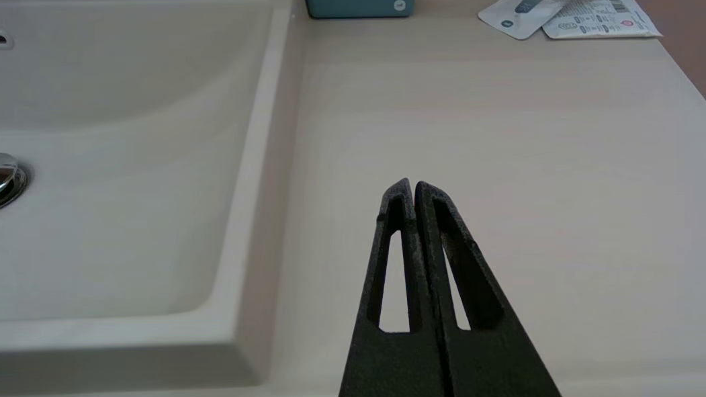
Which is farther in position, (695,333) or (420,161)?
(420,161)

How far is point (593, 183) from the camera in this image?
0.321 m

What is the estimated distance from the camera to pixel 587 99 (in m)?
0.383

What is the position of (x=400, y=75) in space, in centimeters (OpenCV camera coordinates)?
(4.6, -11.9, 41.9)

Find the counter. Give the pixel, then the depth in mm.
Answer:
(524, 139), 355 mm

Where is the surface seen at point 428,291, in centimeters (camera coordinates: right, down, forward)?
(1.6, 1.9, 8.8)

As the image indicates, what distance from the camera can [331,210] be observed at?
320 mm

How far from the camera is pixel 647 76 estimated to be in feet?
1.308

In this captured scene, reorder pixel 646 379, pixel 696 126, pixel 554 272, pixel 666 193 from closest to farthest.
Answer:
pixel 646 379 < pixel 554 272 < pixel 666 193 < pixel 696 126

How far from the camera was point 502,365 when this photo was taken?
69mm

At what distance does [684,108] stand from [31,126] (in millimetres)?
647

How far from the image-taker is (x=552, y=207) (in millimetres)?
310

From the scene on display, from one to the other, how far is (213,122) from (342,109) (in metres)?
0.131

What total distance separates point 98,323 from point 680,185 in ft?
1.308

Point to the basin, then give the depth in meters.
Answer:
[122, 172], 0.429 meters

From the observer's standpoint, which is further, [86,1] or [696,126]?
[86,1]

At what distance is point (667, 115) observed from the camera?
1.190 ft

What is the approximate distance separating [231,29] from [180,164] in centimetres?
13.7

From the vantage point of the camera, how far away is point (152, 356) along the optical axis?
0.218m
